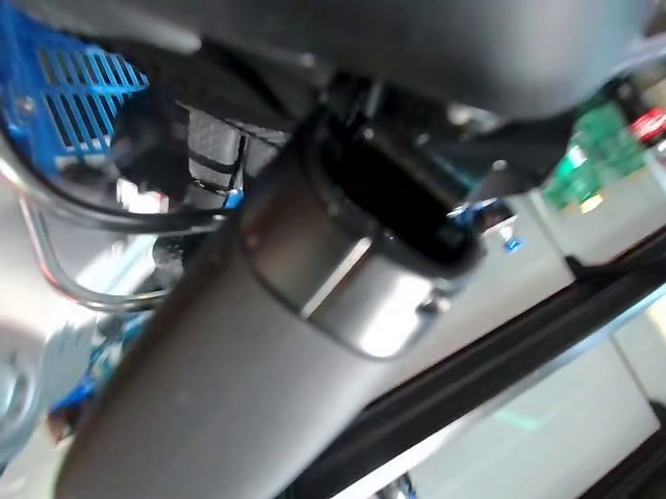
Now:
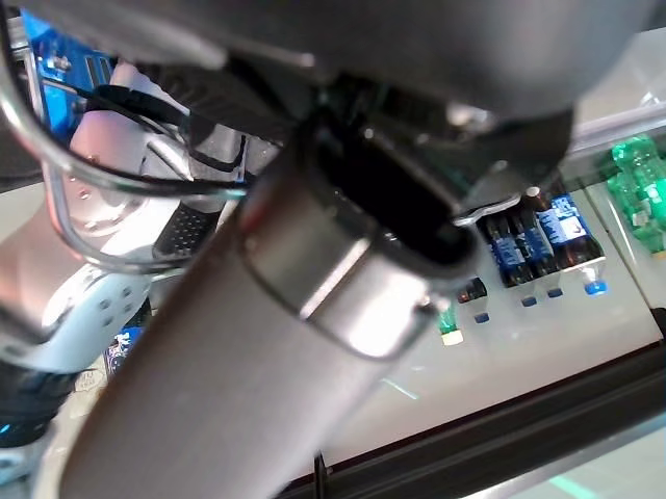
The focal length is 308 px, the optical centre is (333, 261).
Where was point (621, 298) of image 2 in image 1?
[538, 249]
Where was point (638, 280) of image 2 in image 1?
[551, 231]
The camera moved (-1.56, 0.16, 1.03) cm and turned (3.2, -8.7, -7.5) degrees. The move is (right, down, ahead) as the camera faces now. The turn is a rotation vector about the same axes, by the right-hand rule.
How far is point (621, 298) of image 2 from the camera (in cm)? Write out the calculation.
Match in image 1: (538, 249)
Lens distortion: small
Without the rotation = (538, 249) rotated by (-3.2, 8.7, 7.5) degrees = (613, 299)
Parallax in x = 613 - 621 = -8 px, too small to triangulate
Estimated depth ≈ 62.5 cm
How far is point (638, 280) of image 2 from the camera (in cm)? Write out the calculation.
Match in image 1: (551, 231)
Lens distortion: too large to triangulate
Estimated depth ≈ 63.4 cm
